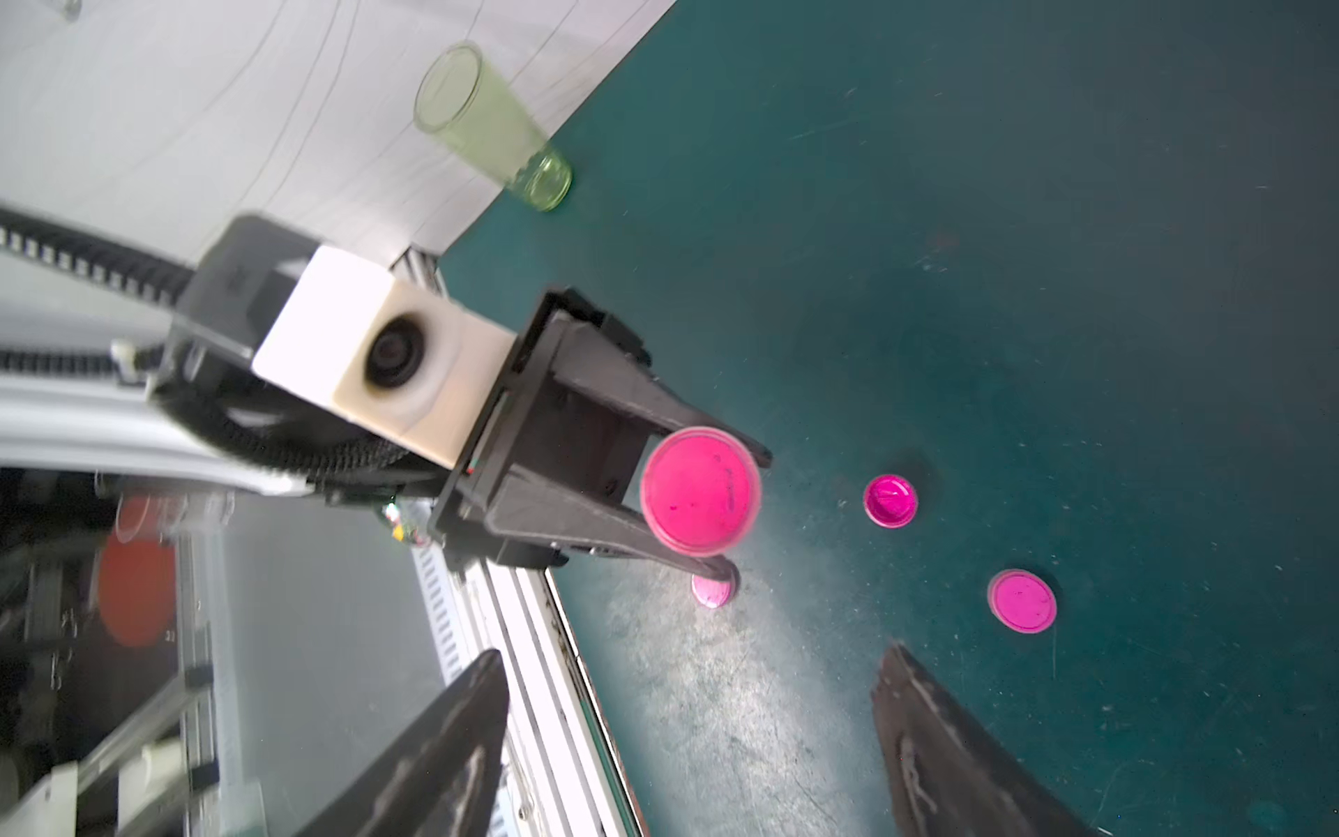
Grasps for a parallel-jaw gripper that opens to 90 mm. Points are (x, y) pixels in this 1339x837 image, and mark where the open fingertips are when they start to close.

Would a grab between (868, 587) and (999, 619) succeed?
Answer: No

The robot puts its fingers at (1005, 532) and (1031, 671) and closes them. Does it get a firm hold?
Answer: Yes

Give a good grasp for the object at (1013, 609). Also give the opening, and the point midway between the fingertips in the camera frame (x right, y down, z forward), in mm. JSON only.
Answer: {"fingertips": [[1006, 644], [1035, 553]], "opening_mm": 55, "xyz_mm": [210, 110, 291]}

